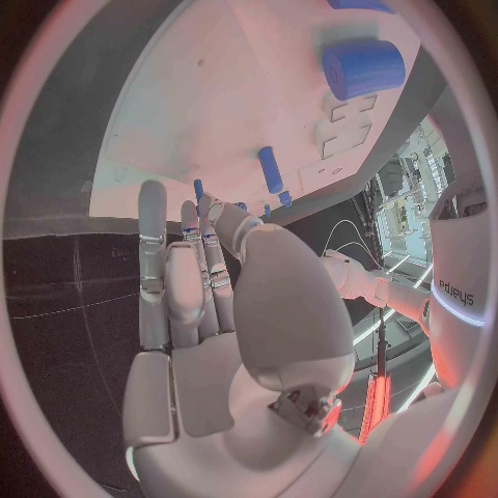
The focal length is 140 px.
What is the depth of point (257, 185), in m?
0.229
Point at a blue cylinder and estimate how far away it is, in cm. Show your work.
Pixel: (267, 158)
Edge pixels: (263, 147), (277, 192)
Apparent size = √((277 - 263)² + (192 - 147)²) = 47 px
True size ≈ 4.4 cm
Depth = focal length × true size / apparent size = 140 × 4.4 / 47 = 13.1 cm
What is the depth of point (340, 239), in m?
0.675
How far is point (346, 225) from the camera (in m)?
0.658
